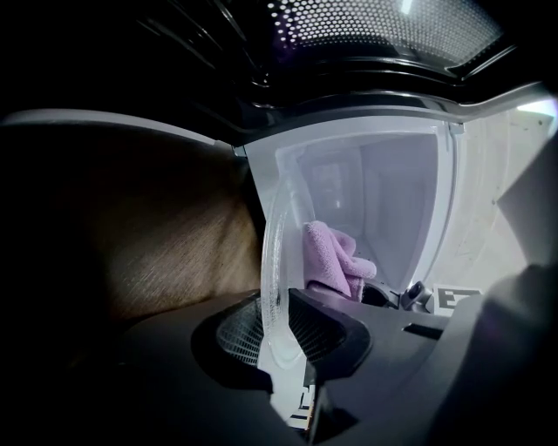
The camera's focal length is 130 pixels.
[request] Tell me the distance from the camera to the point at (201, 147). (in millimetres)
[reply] 90 mm
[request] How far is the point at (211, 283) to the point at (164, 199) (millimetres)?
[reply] 68 mm
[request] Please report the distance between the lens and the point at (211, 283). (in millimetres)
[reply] 91 mm
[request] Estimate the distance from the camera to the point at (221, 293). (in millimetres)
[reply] 100 mm
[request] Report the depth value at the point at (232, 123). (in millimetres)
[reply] 68 mm
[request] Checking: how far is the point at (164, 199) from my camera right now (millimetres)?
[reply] 62 mm
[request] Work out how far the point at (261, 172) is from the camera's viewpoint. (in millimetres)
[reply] 131 mm
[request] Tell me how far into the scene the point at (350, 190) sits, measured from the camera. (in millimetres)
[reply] 352 mm
